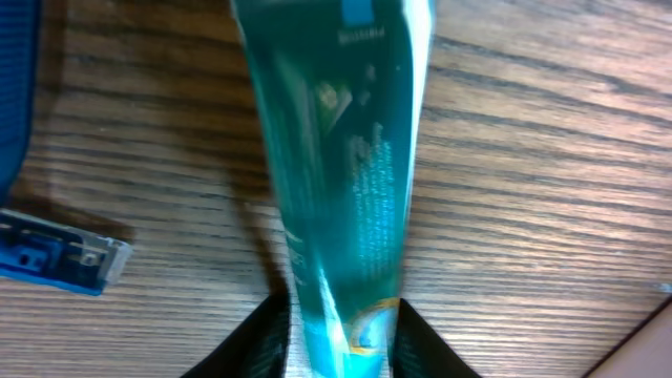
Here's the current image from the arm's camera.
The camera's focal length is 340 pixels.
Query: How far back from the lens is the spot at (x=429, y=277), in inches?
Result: About 4 inches.
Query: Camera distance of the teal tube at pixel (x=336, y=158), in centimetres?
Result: The depth is 6 centimetres.
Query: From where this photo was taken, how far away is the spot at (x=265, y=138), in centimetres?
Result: About 7 centimetres.
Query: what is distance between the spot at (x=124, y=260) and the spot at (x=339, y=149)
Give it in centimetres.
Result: Close to 6 centimetres.
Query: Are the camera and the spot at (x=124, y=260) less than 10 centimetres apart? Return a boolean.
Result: True
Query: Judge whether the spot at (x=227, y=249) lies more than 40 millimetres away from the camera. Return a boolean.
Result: True
